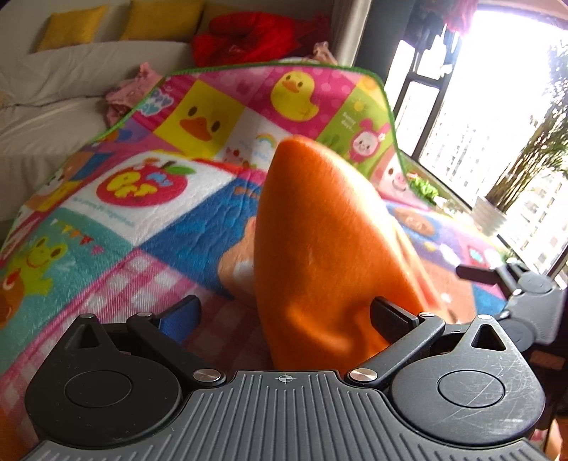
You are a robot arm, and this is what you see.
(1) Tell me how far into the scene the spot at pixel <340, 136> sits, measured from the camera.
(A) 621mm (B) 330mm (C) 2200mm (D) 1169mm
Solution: A
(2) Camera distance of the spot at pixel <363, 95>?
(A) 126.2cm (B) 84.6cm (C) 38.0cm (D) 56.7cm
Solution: D
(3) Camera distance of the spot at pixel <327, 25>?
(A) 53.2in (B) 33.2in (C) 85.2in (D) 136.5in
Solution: B
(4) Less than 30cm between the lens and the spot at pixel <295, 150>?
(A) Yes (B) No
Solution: A
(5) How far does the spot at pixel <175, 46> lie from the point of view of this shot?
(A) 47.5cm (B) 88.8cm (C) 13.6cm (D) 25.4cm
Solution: B
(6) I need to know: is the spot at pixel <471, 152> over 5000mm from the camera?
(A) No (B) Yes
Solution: A
